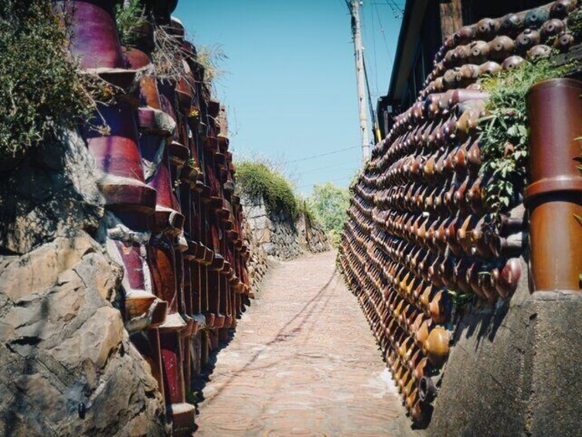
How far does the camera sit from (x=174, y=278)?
3778 millimetres

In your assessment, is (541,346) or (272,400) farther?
(272,400)

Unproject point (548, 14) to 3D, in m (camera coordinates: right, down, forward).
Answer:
(2.26, -1.79, 4.29)

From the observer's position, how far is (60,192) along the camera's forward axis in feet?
9.26

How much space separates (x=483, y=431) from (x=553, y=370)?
0.54 m

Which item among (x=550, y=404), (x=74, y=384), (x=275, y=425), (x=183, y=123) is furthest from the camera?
(x=183, y=123)

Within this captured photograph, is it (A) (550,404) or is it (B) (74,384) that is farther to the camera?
(B) (74,384)

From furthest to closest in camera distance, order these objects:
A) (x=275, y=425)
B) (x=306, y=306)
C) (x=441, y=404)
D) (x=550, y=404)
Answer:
(x=306, y=306) > (x=275, y=425) > (x=441, y=404) > (x=550, y=404)

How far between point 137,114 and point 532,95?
8.76 ft

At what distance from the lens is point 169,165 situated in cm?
420

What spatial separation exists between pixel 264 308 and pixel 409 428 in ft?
18.2

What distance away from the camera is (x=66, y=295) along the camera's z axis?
257 centimetres

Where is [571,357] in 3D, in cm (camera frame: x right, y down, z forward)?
(120, 59, 209)

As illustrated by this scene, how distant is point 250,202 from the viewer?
16760mm

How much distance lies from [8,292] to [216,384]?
299 cm

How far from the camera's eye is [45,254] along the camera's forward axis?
2618 millimetres

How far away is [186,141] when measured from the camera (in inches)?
207

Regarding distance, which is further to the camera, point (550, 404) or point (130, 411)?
point (130, 411)

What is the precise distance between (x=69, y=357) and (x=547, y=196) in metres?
2.50

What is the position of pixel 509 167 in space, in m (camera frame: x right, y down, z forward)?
(1.18, -0.28, 2.63)

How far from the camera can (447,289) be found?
3.49 metres

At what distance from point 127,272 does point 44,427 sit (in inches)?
44.6

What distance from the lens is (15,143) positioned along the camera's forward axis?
252 cm
